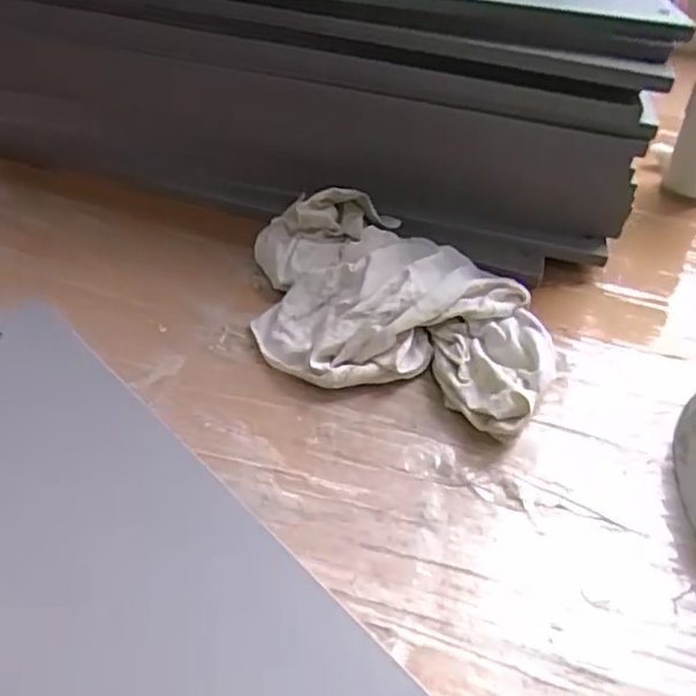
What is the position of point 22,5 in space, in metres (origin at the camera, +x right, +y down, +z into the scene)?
(-0.245, -0.258, 0.484)

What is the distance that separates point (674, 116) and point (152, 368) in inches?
27.10

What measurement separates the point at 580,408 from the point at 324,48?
1.022 feet

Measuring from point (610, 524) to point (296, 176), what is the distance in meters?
0.366

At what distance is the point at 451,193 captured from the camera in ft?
1.726

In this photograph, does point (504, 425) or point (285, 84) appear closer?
point (504, 425)

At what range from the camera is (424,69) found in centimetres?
45.5

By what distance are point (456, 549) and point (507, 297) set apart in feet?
0.626

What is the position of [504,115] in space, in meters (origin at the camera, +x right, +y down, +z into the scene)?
(0.114, -0.169, 0.468)

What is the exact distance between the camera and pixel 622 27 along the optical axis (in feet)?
1.417

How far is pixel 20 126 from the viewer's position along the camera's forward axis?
0.564 metres

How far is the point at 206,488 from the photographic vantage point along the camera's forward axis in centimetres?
37.9

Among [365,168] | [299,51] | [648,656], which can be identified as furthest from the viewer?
[365,168]

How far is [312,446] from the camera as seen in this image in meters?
0.392

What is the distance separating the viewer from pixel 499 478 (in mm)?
389

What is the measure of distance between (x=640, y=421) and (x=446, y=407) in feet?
0.429

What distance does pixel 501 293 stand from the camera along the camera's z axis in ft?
1.503

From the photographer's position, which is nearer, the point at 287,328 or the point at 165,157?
the point at 287,328

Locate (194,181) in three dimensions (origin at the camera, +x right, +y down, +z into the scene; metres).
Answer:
(-0.137, -0.148, 0.571)

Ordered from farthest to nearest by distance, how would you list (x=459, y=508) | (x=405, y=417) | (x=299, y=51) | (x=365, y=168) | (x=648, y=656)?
(x=365, y=168) → (x=299, y=51) → (x=405, y=417) → (x=459, y=508) → (x=648, y=656)

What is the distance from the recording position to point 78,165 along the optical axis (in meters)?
0.576

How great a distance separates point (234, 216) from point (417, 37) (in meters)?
0.209
